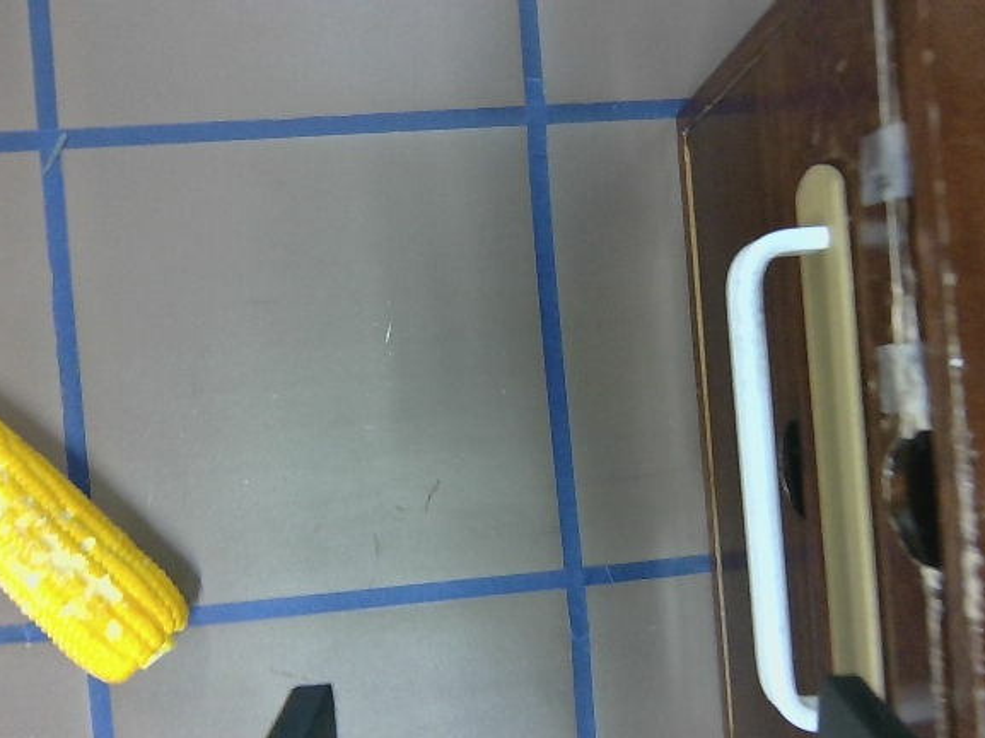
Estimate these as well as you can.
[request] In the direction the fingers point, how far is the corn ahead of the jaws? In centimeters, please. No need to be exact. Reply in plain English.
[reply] The corn: 19 cm.
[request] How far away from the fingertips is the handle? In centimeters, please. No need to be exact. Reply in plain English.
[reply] Looks like 14 cm.
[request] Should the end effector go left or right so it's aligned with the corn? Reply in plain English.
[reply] From what I can see, left.
